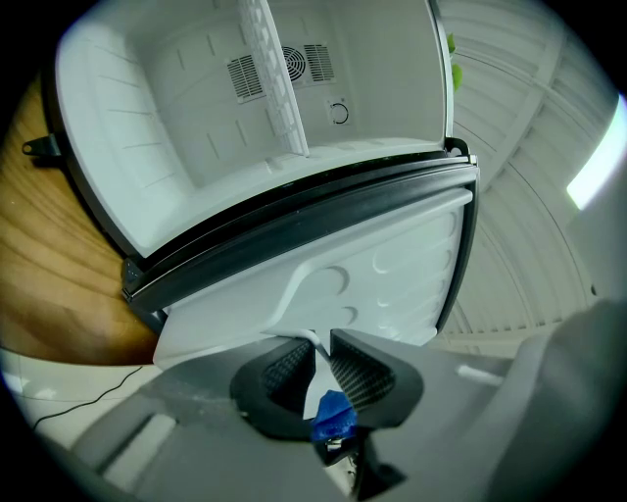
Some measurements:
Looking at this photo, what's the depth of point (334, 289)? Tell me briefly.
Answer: It's about 5.9in away.
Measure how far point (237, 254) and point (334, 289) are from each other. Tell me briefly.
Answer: Best guess: 3.8in.
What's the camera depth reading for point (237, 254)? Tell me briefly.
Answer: Looks like 4.0in.
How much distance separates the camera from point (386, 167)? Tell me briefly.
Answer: Roughly 4.3in.
